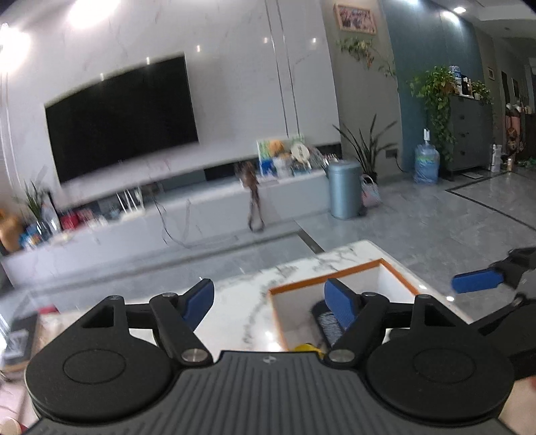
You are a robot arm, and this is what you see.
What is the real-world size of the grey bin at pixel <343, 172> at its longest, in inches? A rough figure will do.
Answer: Around 17 in, longest side.
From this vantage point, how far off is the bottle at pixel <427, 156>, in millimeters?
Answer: About 2043 mm from the camera.
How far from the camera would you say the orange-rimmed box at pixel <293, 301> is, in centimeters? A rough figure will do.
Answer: Roughly 40 cm.
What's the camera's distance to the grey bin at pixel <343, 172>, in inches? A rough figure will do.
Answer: It's 64 in away.
